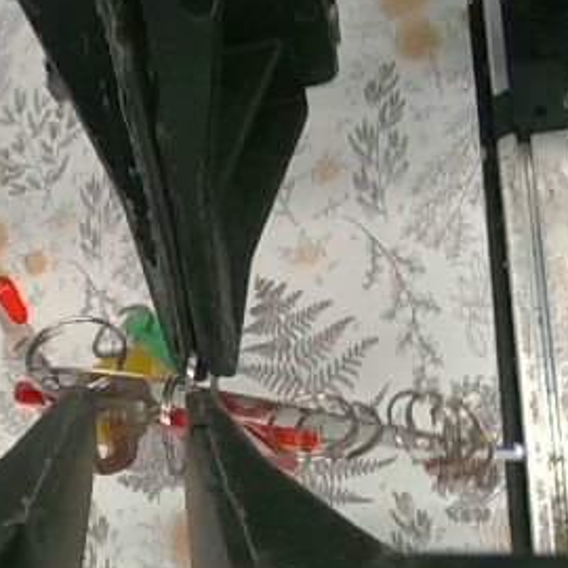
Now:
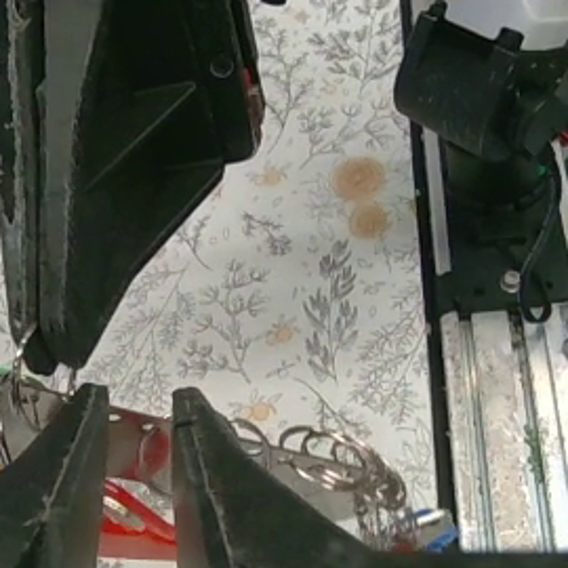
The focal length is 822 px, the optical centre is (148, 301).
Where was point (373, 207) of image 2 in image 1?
[421, 22]
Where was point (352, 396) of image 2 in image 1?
[404, 232]
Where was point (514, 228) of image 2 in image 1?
out of view
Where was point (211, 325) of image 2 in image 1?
hidden
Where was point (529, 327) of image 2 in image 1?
out of view
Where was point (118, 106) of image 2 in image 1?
moved
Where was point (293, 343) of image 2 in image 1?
[340, 180]
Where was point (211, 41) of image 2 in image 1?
moved
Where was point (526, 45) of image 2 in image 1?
out of view
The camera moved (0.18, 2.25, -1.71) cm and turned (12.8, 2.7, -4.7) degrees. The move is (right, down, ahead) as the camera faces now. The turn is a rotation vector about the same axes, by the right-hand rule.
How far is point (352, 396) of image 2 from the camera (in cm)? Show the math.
Match in image 1: (404, 232)
Lens distortion: small
Corrected for the turn = (404, 232) rotated by (-12.8, -2.7, 4.7) degrees = (361, 436)
Disparity in y = 436 - 396 = 40 px
Pixels from centre = 436 - 301 = 135 px
Depth = (focal length * move down - pixels from centre * move ahead) / disparity = (822 * 2.25 - 135 * (-1.71)) / 40 = (1849.5 - (-230.85)) / 40 = 2080.35 / 40 = 52.0 cm
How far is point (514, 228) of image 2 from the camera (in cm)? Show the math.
Match in image 1: out of view, so can't triangulate
Depth by eye: about 52.8 cm
